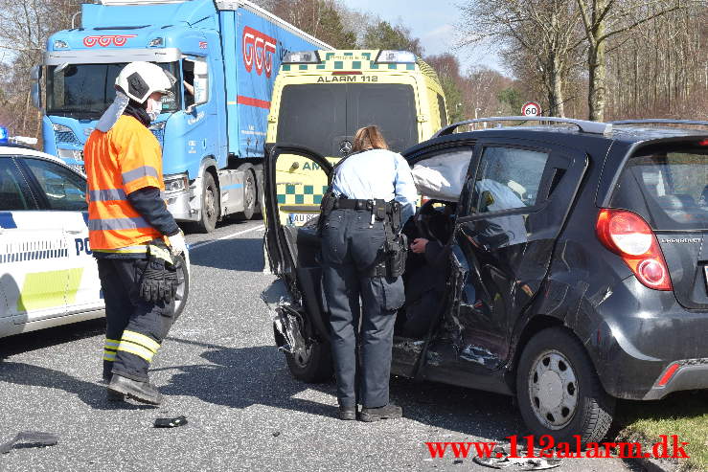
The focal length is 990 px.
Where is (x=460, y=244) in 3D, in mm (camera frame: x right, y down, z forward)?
(575, 47, 5328)

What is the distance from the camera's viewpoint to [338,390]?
18.0 feet

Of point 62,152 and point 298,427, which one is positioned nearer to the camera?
point 298,427

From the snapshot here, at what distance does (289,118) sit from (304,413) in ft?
20.0

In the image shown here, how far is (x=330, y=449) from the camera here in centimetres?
494

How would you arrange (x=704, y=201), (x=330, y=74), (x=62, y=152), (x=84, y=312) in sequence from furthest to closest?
1. (x=62, y=152)
2. (x=330, y=74)
3. (x=84, y=312)
4. (x=704, y=201)

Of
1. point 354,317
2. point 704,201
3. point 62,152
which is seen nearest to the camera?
point 704,201

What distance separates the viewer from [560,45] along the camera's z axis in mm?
37656

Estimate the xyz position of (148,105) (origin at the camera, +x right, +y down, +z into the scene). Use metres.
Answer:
(-1.26, -0.80, 6.03)

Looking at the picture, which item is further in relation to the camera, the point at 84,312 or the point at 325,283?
the point at 84,312

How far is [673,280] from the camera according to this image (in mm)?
4488

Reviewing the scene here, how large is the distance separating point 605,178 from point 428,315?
142 centimetres

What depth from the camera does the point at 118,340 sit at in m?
6.14

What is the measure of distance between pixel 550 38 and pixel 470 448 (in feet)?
113

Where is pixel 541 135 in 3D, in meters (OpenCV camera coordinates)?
(0.98, -0.52, 5.12)

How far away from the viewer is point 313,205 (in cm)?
1073

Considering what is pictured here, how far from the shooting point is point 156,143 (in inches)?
234

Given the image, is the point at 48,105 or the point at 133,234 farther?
the point at 48,105

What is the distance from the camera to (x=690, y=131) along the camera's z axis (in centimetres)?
493

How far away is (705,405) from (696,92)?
37.3m

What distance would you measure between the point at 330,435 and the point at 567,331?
1.38m

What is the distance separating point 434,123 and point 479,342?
6.56m

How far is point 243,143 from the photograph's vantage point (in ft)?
60.5
